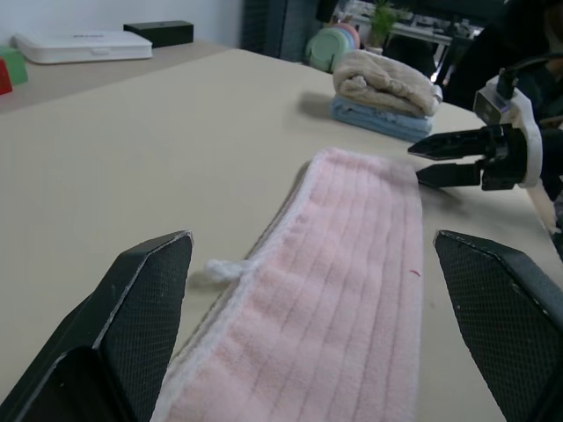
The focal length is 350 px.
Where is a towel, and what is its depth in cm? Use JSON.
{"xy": [372, 79], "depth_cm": 48.8}
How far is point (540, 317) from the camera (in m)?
0.061
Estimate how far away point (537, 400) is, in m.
0.062
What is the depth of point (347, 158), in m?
0.406
